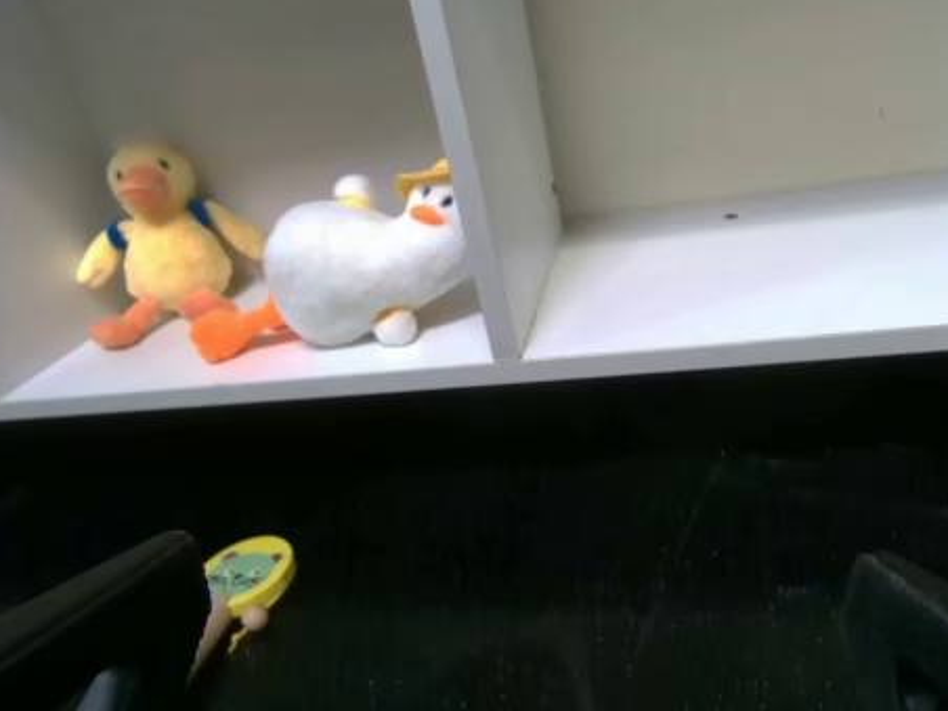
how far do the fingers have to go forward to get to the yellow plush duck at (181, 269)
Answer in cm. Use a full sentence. Depth-wise, along the approach, the yellow plush duck at (181, 269) lies in front of the fingers by 33.2 cm.
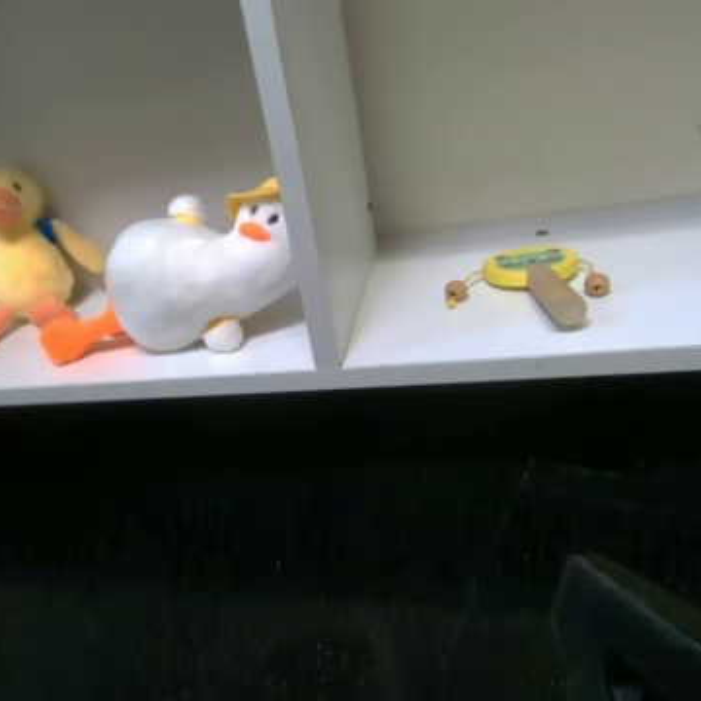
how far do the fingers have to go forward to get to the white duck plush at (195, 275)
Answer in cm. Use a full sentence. Depth-wise, along the approach, the white duck plush at (195, 275) lies in front of the fingers by 24.9 cm.
